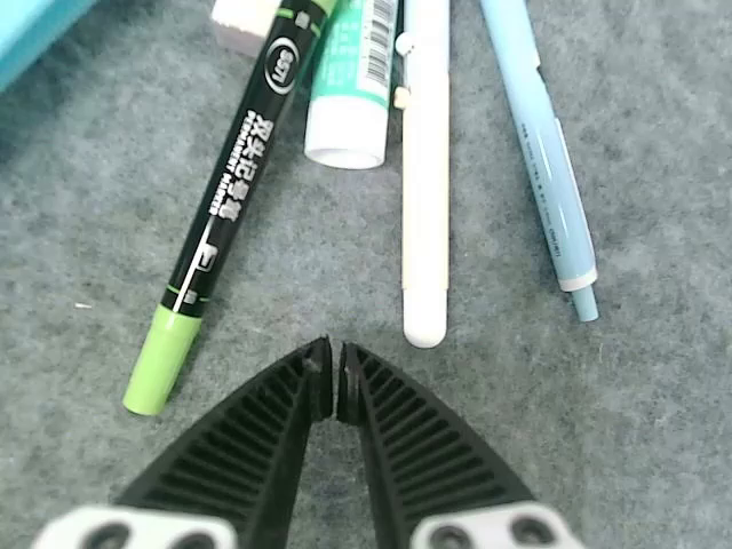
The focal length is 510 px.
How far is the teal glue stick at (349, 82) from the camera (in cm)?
12.4
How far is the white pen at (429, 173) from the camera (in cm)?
13.6
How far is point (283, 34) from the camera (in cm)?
11.4
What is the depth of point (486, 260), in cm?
14.3
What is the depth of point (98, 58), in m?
0.124
